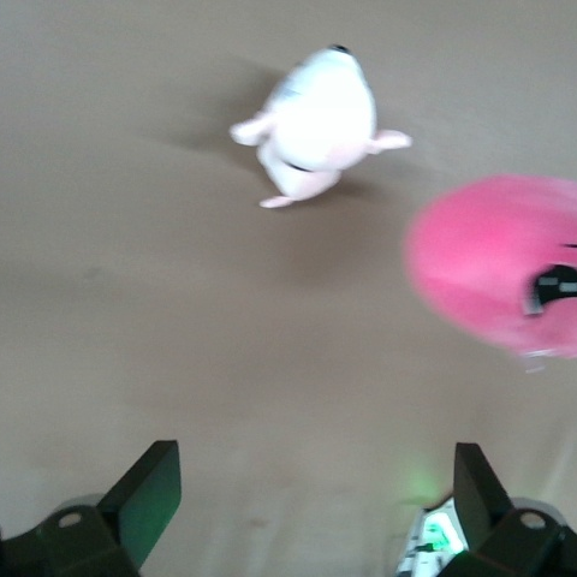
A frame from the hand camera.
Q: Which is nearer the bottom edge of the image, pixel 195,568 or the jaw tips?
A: pixel 195,568
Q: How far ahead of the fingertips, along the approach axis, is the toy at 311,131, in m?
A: 0.270 metres
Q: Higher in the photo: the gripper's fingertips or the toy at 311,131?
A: the toy at 311,131
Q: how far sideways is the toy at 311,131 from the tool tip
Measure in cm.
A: 2.1 centimetres left
